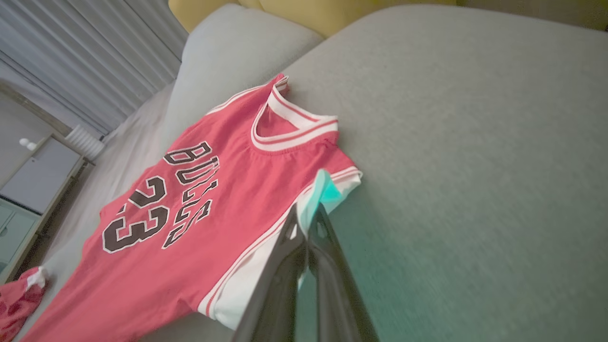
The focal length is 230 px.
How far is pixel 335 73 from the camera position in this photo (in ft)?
1.031

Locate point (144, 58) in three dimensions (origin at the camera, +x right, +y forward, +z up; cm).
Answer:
(-204.4, 291.5, 168.6)

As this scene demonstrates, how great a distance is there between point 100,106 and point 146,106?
690 millimetres

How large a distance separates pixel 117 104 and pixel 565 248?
4.191m

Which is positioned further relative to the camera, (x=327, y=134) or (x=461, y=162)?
(x=327, y=134)

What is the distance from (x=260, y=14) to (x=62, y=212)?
8.518 ft

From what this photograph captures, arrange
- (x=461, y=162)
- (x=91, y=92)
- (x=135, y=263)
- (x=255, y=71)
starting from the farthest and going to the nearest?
(x=91, y=92) → (x=255, y=71) → (x=135, y=263) → (x=461, y=162)

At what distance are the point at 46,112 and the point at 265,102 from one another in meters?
3.493

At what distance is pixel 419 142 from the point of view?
0.191 m

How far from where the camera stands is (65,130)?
255.8 centimetres

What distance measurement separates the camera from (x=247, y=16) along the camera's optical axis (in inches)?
41.71

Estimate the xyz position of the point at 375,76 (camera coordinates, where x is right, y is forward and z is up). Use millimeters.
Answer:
(82, 268, 132)

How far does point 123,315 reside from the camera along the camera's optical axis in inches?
7.31

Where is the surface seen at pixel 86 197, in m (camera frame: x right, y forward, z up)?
(-1.908, 1.990, -0.061)

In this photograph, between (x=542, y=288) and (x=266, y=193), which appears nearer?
(x=542, y=288)

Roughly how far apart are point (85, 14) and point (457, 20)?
12.796 feet

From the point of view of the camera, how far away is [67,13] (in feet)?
7.915

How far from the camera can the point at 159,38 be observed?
9.360 feet

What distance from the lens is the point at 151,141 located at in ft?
6.350

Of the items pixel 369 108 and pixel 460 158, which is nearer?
pixel 460 158

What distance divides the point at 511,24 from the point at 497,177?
195 millimetres

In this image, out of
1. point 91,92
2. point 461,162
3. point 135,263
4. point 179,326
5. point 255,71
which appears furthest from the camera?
point 91,92

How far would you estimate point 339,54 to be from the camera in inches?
13.61
